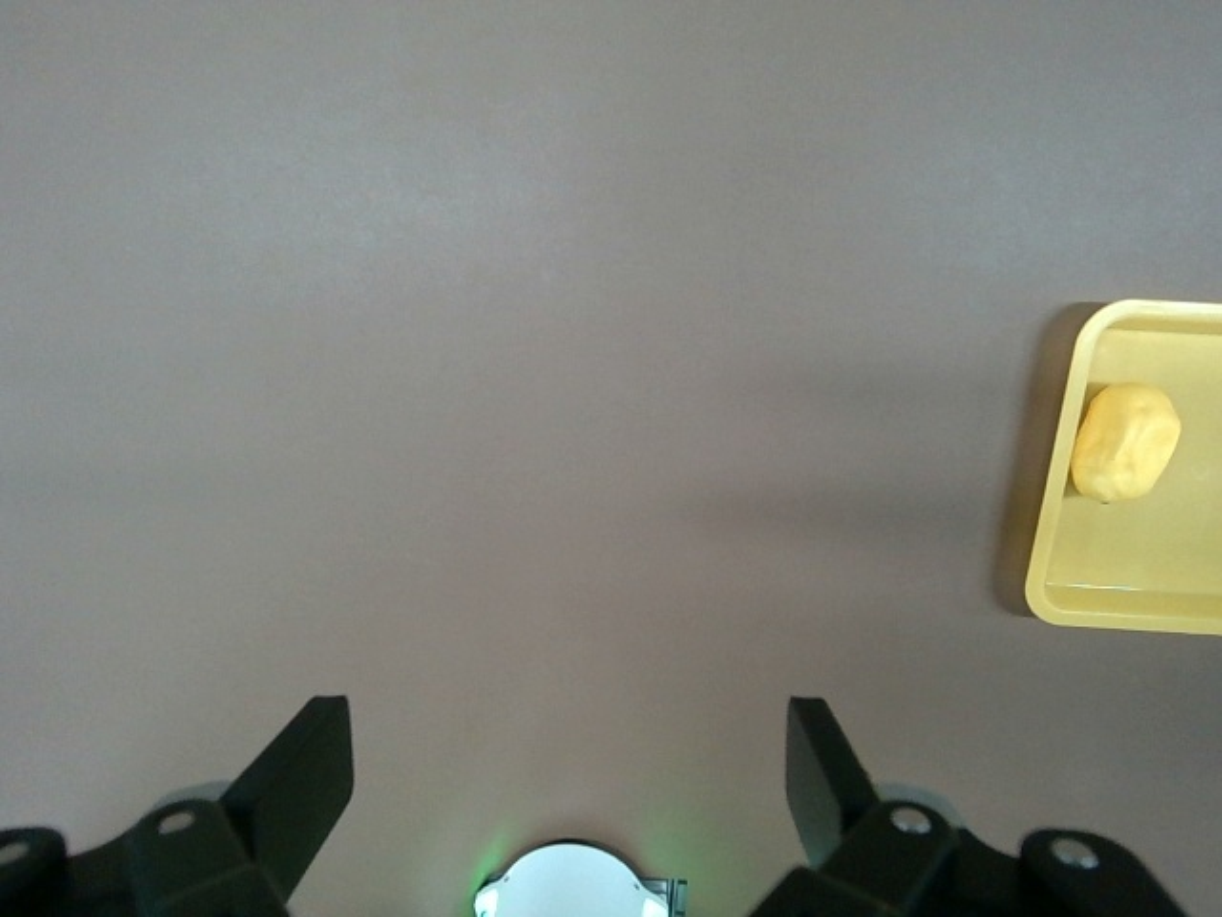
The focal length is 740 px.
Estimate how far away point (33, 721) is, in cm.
68.6
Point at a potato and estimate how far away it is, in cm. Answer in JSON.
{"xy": [1123, 440], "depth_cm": 53.3}
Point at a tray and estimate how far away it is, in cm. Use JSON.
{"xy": [1148, 597], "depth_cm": 60.4}
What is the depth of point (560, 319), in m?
0.57
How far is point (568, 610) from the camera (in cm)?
63.1
